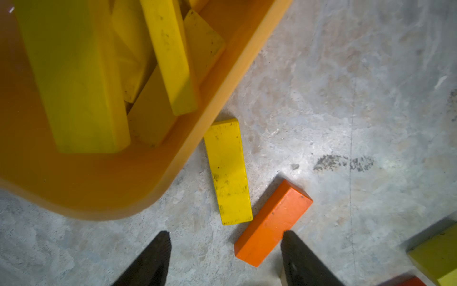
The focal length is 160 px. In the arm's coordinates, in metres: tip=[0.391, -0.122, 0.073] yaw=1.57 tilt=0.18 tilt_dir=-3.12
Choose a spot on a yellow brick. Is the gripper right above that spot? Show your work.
Yellow brick: at (222, 136)
Where the gripper would land: (226, 189)
Offset right in the picture ≈ -0.002 m
Offset up in the picture ≈ 0.045 m
Picture right, in the arm's axes = (cos(yaw), sin(yaw)) = (cos(1.57), sin(1.57)) = (0.001, 1.000)
Picture up, in the arm's axes = (-sin(yaw), cos(yaw)) = (-1.000, 0.001)
Move = offset right × picture right + offset up × picture up = -0.002 × (0.001, 1.000) + 0.045 × (-1.000, 0.001) = (-0.045, -0.002) m
Goal = tip + move = (0.391, -0.122) + (-0.045, -0.002) = (0.346, -0.124) m
Length of the move = √((-0.045)² + (-0.002)²) = 0.045 m
Lined up (within 0.02 m)? 0.045 ≥ 0.02, so no
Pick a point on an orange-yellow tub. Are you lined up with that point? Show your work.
Orange-yellow tub: at (107, 186)
Where the gripper would land: (226, 189)
Offset right in the picture ≈ -0.075 m
Offset up in the picture ≈ 0.024 m
Picture right, in the arm's axes = (cos(yaw), sin(yaw)) = (cos(1.57), sin(1.57)) = (0.001, 1.000)
Picture up, in the arm's axes = (-sin(yaw), cos(yaw)) = (-1.000, 0.001)
Move = offset right × picture right + offset up × picture up = -0.075 × (0.001, 1.000) + 0.024 × (-1.000, 0.001) = (-0.024, -0.075) m
Goal = tip + move = (0.391, -0.122) + (-0.024, -0.075) = (0.367, -0.197) m
Length of the move = √((-0.024)² + (-0.075)²) = 0.079 m
Lined up (within 0.02 m)? 0.079 ≥ 0.02, so no
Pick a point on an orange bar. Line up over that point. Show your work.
Orange bar: at (286, 206)
Where the gripper would land: (226, 189)
Offset right in the picture ≈ 0.055 m
Offset up in the picture ≈ -0.016 m
Picture right, in the arm's axes = (cos(yaw), sin(yaw)) = (cos(1.57), sin(1.57)) = (0.001, 1.000)
Picture up, in the arm's axes = (-sin(yaw), cos(yaw)) = (-1.000, 0.001)
Move = offset right × picture right + offset up × picture up = 0.055 × (0.001, 1.000) + (-0.016) × (-1.000, 0.001) = (0.016, 0.055) m
Goal = tip + move = (0.391, -0.122) + (0.016, 0.055) = (0.407, -0.067) m
Length of the move = √(0.016² + 0.055²) = 0.057 m
Lined up before the move (within 0.02 m)? 0.057 ≥ 0.02, so no
